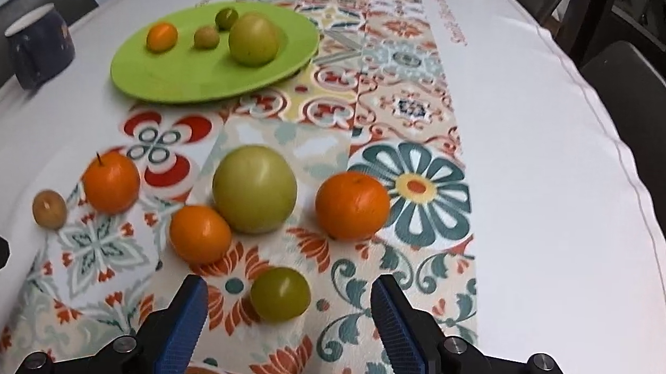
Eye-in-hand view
gripper aperture needed for the green fruit at <253, 187>?
~4.5 centimeters

Distance of the green plate from the lens?
~28.9 centimeters

Which of these is closer to the viewer: the dark blue mug at <41, 46> or the green fruit at <253, 187>?
the green fruit

